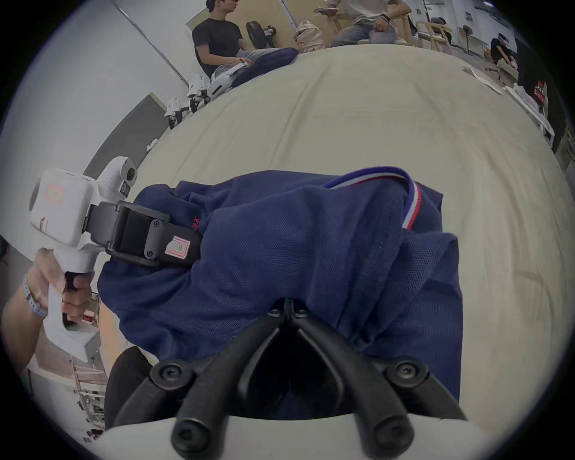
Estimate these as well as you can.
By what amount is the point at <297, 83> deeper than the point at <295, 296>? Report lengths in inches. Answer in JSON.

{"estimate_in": 7.5}

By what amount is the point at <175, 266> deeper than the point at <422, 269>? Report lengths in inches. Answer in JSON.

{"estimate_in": 2.6}

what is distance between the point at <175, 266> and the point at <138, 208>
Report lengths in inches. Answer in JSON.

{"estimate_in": 2.4}

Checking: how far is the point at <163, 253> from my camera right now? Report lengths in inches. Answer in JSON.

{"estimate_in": 4.4}

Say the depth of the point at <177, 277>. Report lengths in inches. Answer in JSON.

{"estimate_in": 4.9}

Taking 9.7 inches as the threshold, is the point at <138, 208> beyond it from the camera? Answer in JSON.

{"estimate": false}

